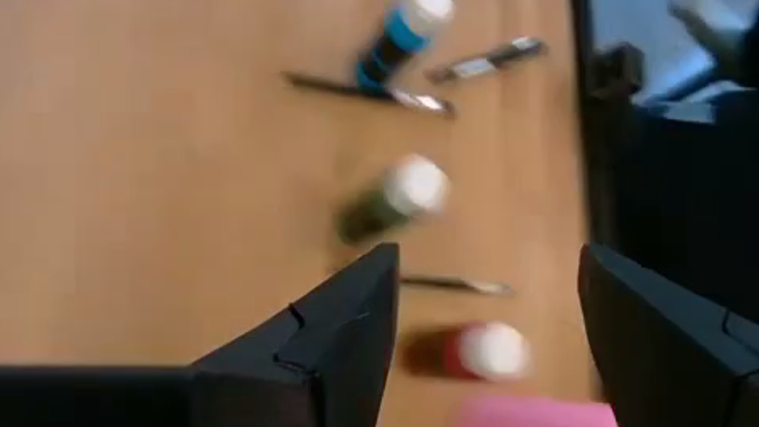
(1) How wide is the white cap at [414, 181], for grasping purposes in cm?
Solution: 3.2
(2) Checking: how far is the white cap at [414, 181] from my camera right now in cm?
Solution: 27.7
